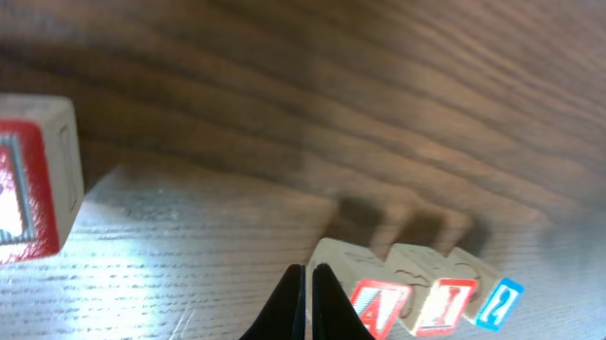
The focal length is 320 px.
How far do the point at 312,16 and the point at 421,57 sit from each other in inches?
2.06

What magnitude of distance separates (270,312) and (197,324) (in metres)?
0.076

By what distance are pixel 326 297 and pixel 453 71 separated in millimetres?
118

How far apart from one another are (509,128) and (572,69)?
2.20 inches

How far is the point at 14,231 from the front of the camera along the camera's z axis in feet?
0.202

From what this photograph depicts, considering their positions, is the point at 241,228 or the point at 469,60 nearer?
the point at 241,228

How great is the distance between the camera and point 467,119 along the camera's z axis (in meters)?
0.153

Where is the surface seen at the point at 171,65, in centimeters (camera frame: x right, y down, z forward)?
(-3.8, -3.0, 9.2)

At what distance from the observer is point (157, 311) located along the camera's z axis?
0.376 ft

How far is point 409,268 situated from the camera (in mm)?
143

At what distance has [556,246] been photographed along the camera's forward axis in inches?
9.56

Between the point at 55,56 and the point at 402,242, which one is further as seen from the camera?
the point at 402,242

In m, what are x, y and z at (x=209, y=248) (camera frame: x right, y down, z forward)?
(-0.034, 0.029, 0.116)

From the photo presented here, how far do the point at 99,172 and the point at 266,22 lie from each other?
6.8cm

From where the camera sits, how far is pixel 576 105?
0.192m

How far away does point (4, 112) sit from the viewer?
62 mm

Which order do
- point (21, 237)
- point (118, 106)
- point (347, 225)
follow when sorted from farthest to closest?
point (347, 225)
point (118, 106)
point (21, 237)

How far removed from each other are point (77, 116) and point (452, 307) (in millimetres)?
163

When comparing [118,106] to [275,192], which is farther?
[275,192]

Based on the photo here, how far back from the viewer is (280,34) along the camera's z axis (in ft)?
0.336

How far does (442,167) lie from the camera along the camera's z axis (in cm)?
15.6

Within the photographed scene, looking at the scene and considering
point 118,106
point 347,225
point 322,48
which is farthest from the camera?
point 347,225

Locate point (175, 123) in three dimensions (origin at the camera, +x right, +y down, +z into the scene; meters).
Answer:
(-0.039, -0.014, 0.097)
